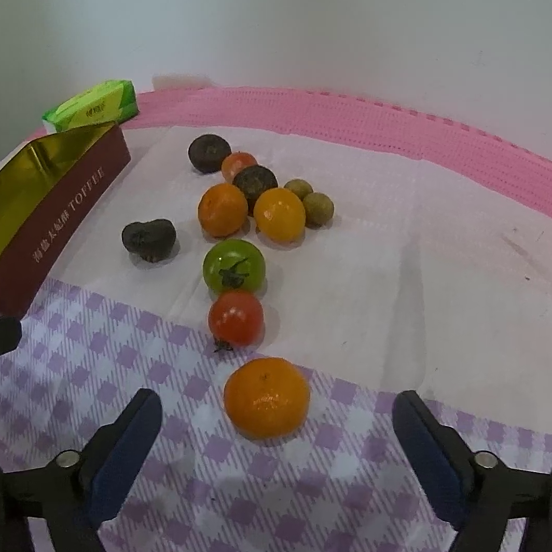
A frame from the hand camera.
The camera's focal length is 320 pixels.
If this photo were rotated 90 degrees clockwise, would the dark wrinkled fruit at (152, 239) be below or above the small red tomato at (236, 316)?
Above
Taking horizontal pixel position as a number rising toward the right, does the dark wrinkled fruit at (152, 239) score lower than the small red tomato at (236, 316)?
Yes
